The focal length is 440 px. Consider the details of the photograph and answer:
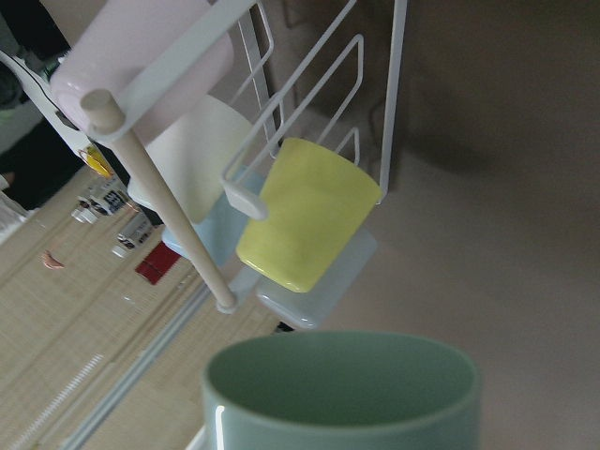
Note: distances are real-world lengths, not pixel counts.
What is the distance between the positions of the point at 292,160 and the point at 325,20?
0.360 feet

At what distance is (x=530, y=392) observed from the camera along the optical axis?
0.582m

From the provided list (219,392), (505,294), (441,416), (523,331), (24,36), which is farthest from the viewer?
(24,36)

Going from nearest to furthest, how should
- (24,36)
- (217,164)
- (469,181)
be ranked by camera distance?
(217,164) → (469,181) → (24,36)

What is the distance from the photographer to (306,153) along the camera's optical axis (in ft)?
0.876

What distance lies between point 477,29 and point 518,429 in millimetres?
707

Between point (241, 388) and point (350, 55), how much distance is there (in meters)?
0.248

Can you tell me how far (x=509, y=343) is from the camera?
0.514 meters

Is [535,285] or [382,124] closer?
[382,124]

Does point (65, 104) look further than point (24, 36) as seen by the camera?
No

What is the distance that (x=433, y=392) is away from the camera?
15.9 centimetres

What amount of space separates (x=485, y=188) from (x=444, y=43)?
0.125 metres

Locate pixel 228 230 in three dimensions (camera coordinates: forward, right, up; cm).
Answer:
(36.1, -6.0, -0.2)

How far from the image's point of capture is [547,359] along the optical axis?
1.615ft

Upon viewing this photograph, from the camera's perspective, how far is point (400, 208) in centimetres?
42.9

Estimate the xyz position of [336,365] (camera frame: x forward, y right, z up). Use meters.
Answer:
(0.174, 0.014, -0.055)

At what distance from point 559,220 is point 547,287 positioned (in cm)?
9.5

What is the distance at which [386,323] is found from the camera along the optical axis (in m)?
0.697

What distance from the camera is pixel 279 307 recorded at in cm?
32.2

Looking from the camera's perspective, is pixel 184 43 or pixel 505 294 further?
pixel 505 294

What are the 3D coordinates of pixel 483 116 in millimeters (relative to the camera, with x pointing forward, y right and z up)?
(291, 122, 74)

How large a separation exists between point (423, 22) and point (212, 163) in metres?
0.160

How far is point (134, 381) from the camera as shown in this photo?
1.105 meters
